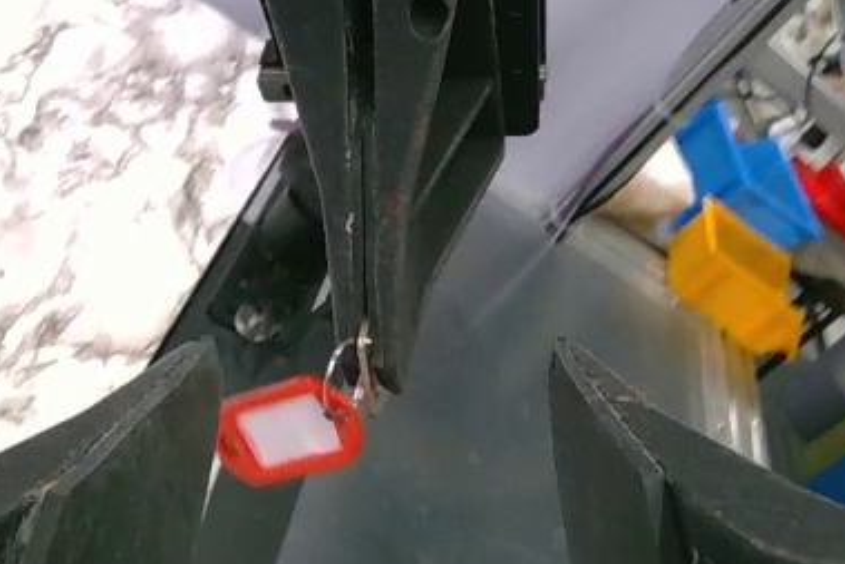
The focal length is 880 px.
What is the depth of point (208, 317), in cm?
62.2
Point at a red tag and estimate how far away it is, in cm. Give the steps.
Position in the image: (288, 431)
Edge pixels: (279, 384), (298, 475)
Apparent size = √((298 - 279)² + (475 - 384)²) = 93 px
Actual size ≈ 2.0 cm
Distance from the camera = focal length · actual size / apparent size = 880 · 2.0 / 93 = 18.9 cm
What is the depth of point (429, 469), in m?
0.65
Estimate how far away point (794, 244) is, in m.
1.13
